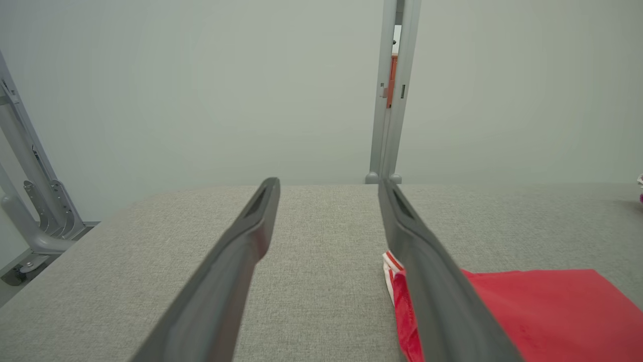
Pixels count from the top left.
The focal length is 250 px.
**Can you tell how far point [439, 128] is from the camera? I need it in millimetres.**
Point [439, 128] sits 683 mm from the camera.

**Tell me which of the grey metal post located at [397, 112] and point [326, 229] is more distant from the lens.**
As for the grey metal post located at [397, 112] and point [326, 229], the farther away is the grey metal post located at [397, 112].

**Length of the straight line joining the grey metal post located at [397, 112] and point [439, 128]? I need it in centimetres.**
As the crow flies, the grey metal post located at [397, 112] to point [439, 128] is 13.0 cm.

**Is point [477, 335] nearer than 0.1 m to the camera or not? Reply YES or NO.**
YES

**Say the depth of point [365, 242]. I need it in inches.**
Point [365, 242] appears at a camera distance of 11.6 in.

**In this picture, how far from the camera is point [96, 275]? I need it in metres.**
The depth of point [96, 275] is 0.261 m.

